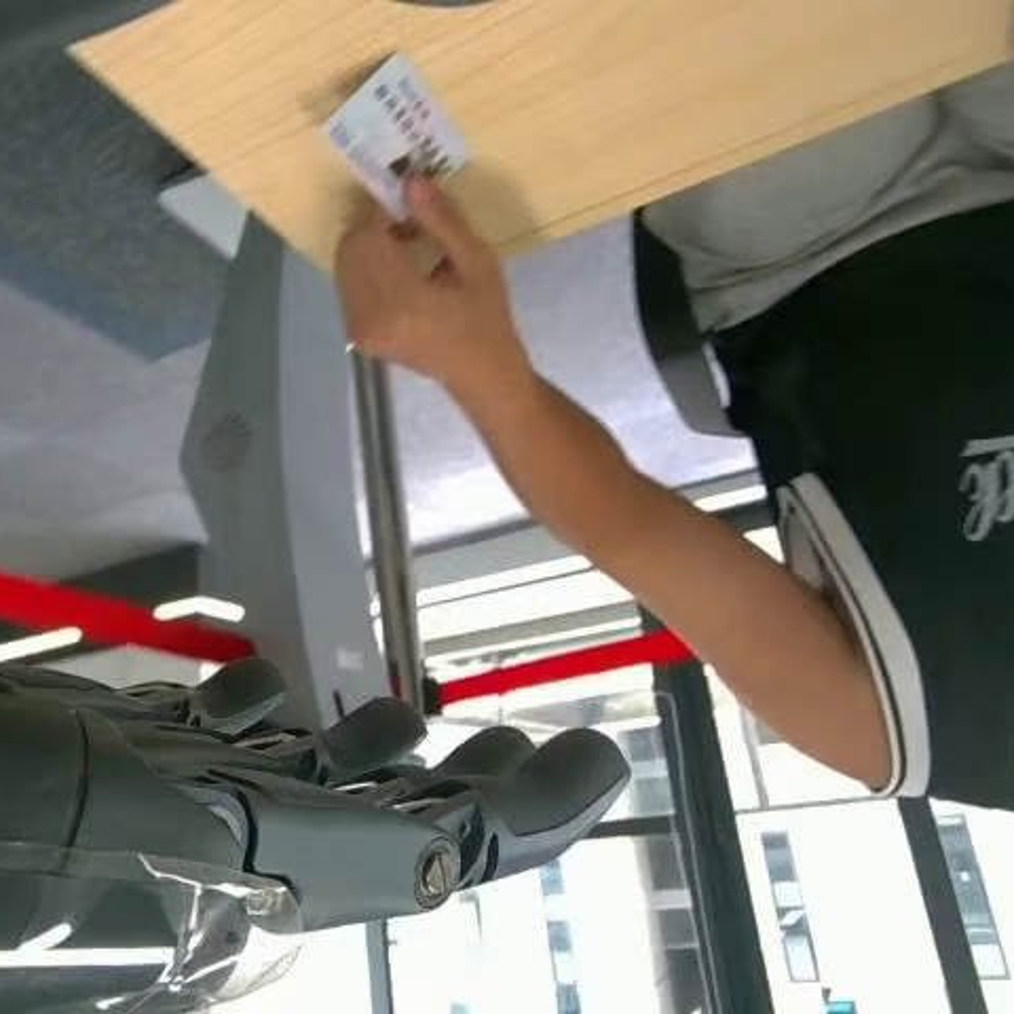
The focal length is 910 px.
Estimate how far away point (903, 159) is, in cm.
71.3
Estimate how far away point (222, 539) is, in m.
1.380
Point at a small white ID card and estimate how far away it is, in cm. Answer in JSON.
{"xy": [398, 127], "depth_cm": 47.3}
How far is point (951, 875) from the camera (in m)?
2.974
